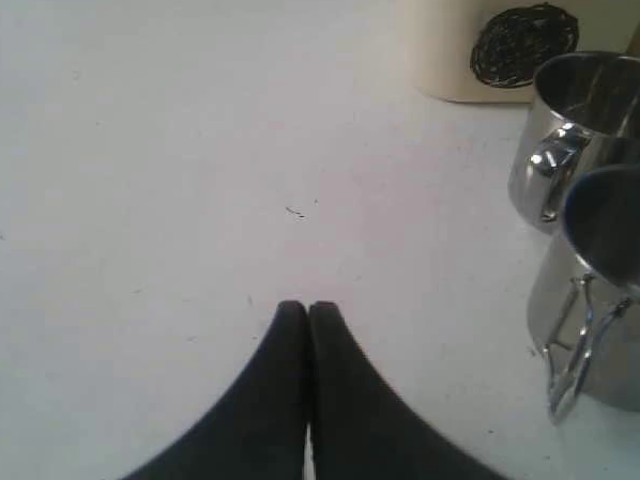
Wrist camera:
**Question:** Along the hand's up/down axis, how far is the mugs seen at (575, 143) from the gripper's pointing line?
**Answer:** up: 0.7 cm

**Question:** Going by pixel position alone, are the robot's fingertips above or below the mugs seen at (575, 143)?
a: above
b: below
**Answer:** b

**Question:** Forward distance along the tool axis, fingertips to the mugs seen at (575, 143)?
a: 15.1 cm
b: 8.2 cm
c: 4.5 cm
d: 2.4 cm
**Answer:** a

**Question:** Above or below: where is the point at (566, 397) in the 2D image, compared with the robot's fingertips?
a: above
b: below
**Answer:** b

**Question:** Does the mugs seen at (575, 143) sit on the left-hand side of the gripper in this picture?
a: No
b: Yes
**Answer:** a

